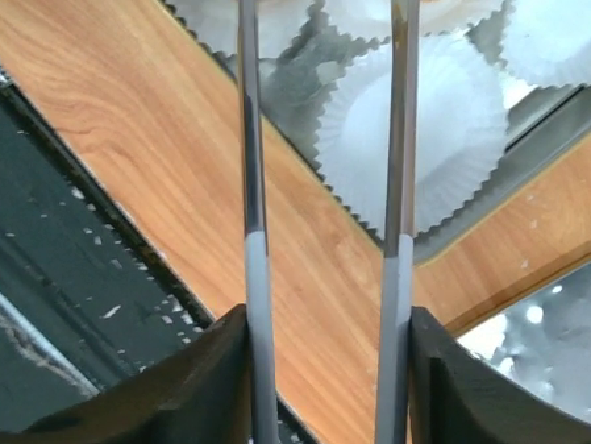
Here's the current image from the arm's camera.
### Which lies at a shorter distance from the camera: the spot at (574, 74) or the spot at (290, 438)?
the spot at (574, 74)

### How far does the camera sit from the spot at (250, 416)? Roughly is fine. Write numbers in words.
fourteen centimetres

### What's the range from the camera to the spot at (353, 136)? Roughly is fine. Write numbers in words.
twenty-five centimetres

